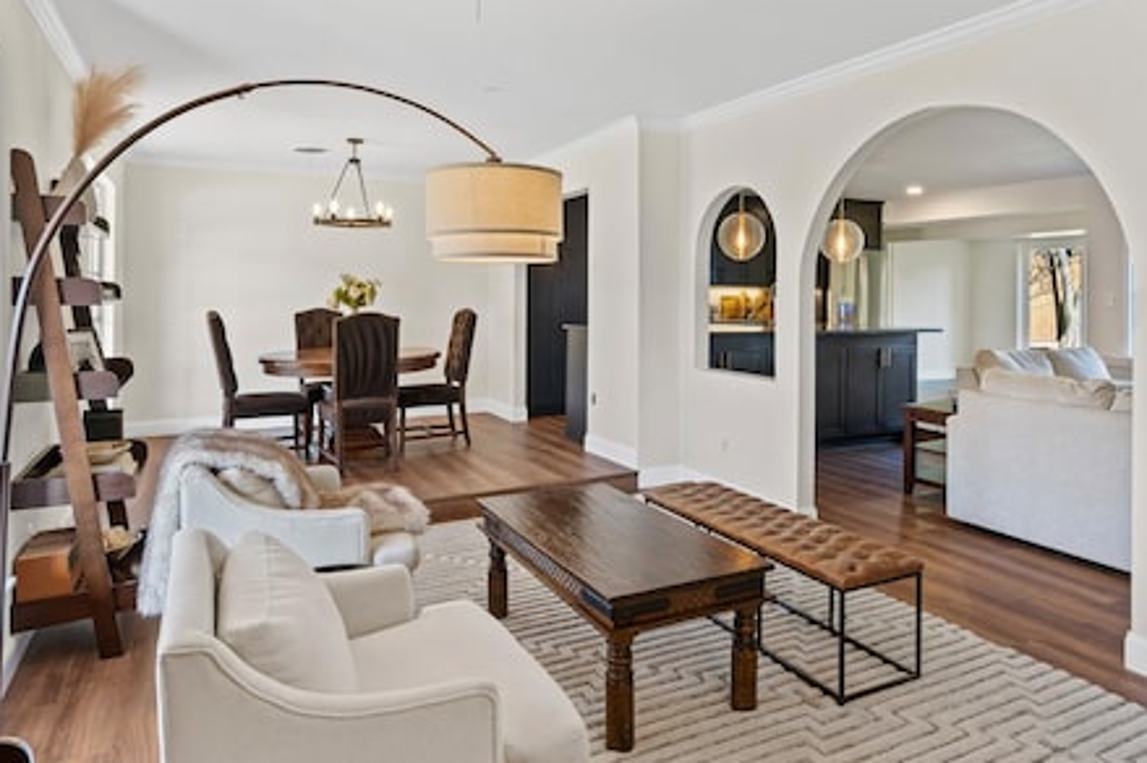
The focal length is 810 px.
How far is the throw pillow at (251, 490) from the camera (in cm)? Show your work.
Endpoints: (215, 474), (285, 502)
Actual span ≈ 26.9 cm
Span in the image = √((285 - 215)² + (502 - 474)²) = 75 px
Distance from the camera = focal length · actual span / span in the image = 810 · 26.9 / 75 = 290.5 cm
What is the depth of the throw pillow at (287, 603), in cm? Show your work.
Endpoints: (222, 563), (358, 690)
Actual span ≈ 38.6 cm
Span in the image = √((358 - 222)² + (690 - 563)²) = 186 px
Distance from the camera = focal length · actual span / span in the image = 810 · 38.6 / 186 = 168.1 cm
